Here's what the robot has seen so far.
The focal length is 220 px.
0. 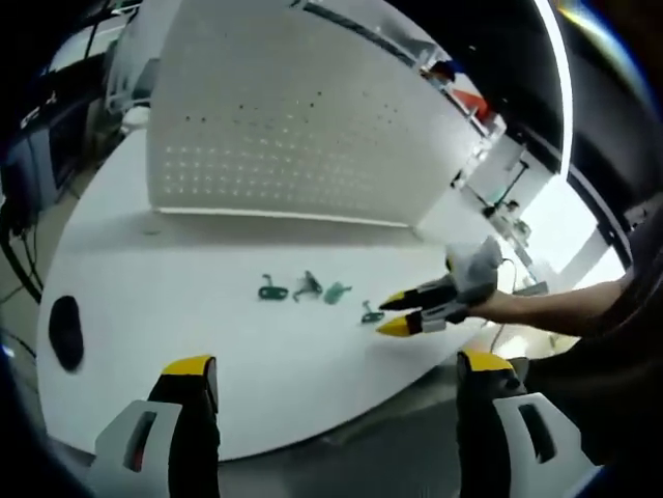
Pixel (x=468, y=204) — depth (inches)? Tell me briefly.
Depth: 61.9 inches.
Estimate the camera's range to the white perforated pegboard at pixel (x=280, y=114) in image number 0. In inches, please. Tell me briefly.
The camera is 10.9 inches from the white perforated pegboard at pixel (x=280, y=114) in image number 0.
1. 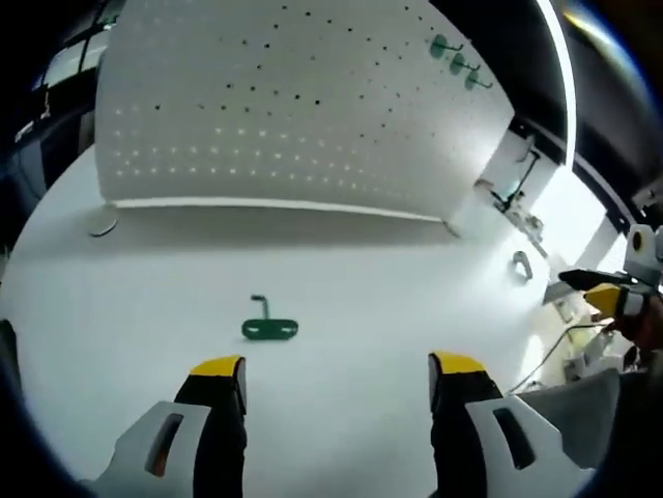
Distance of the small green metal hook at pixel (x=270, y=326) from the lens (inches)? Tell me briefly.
6.1 inches or so.
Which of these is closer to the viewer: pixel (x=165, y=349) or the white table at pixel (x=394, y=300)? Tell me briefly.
That would be pixel (x=165, y=349).
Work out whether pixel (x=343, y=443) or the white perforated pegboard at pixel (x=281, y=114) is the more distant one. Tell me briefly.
That would be the white perforated pegboard at pixel (x=281, y=114).
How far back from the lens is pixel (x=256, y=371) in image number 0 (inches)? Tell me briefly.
I'd estimate 9.0 inches.
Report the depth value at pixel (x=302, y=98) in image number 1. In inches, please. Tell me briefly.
Maybe 7.9 inches.
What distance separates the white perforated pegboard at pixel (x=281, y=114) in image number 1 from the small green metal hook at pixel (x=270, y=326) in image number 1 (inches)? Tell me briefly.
Roughly 8.5 inches.
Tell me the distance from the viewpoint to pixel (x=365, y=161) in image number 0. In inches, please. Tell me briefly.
It's roughly 16.1 inches from the lens.
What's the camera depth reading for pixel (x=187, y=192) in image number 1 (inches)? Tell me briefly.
8.8 inches, roughly.
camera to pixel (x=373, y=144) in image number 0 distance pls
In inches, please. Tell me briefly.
It's roughly 15.1 inches from the lens.
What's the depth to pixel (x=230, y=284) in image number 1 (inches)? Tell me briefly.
7.3 inches, roughly.
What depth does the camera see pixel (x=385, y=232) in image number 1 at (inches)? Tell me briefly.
Approximately 14.0 inches.
